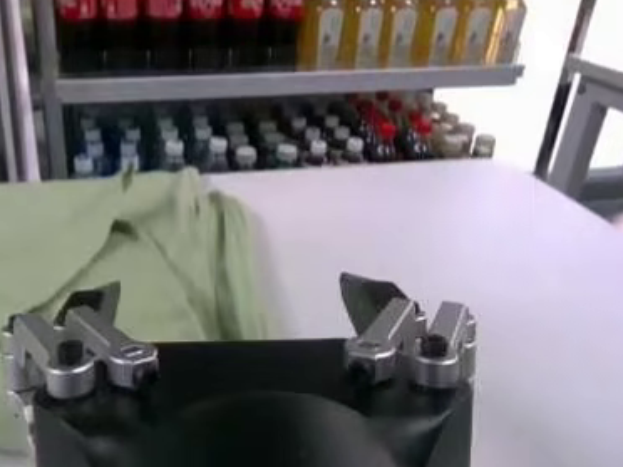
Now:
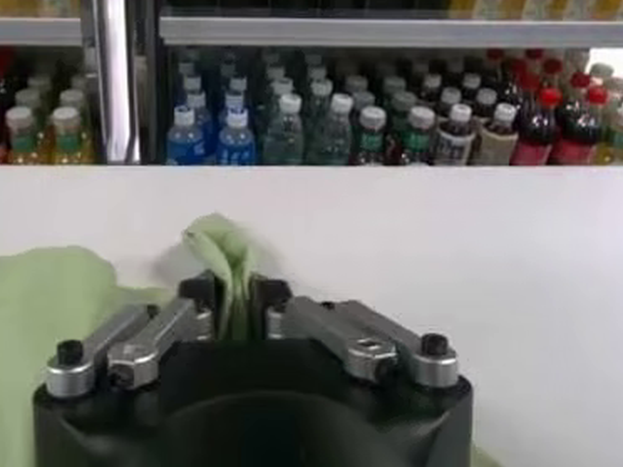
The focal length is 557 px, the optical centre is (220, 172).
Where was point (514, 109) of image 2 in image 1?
[363, 141]
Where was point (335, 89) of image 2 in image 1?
[214, 133]
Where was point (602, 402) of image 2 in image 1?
[261, 282]
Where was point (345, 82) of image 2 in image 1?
[226, 128]
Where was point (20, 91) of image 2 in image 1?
out of view
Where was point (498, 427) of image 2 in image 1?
[197, 296]
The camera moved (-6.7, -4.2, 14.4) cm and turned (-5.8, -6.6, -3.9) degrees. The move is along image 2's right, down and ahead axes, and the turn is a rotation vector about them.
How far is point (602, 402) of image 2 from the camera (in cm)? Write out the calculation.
In image 1: (261, 282)
Lens distortion: small
Corrected for the turn = (261, 282) rotated by (5.8, 6.6, 3.9) degrees = (320, 230)
Parallax in x = 320 - 602 = -282 px
Pixels from centre = 320 - 220 = 100 px
Depth = (focal length * move right - pixels from centre * move ahead) / parallax = (557 * (-6.7) - 100 * 14.4) / (-282) = (-3731.9 - 1440) / (-282) = -5171.9 / (-282) = 18.3 cm
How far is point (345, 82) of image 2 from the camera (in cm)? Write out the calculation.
In image 1: (226, 128)
Lens distortion: small
Corrected for the turn = (226, 128) rotated by (5.8, 6.6, 3.9) degrees = (296, 73)
Parallax in x = 296 - 345 = -49 px
Pixels from centre = 296 - 220 = 76 px
Depth = (focal length * move right - pixels from centre * move ahead) / parallax = (557 * (-6.7) - 76 * 14.4) / (-49) = (-3731.9 - 1094.4) / (-49) = -4826.3 / (-49) = 98.5 cm
